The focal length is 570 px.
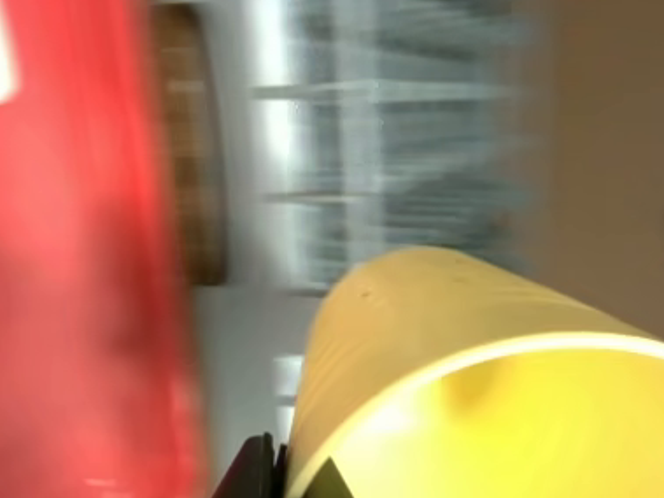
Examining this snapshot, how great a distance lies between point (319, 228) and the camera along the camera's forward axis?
0.945 ft

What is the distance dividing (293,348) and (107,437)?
103 mm

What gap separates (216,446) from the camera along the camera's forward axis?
34.1cm

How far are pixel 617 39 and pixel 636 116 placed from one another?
10.4cm

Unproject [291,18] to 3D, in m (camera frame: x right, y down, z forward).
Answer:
(-0.019, -0.106, 0.264)

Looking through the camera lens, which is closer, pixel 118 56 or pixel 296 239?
pixel 118 56

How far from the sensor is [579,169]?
0.829 m

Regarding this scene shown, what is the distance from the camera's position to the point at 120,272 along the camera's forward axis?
0.262 meters

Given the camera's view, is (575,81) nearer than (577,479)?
No

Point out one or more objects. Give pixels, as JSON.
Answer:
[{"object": "cup wall", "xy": [533, 421]}]

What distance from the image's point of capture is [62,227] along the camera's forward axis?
0.233 meters

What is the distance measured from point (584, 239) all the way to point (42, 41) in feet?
2.592

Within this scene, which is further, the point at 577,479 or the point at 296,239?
the point at 296,239

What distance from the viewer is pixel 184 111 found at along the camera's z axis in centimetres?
29.6

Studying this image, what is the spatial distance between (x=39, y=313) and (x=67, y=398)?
0.042 meters

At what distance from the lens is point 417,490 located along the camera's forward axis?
0.436 ft

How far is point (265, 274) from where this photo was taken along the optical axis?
0.299 metres

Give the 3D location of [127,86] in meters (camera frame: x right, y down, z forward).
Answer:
(-0.092, -0.073, 0.250)
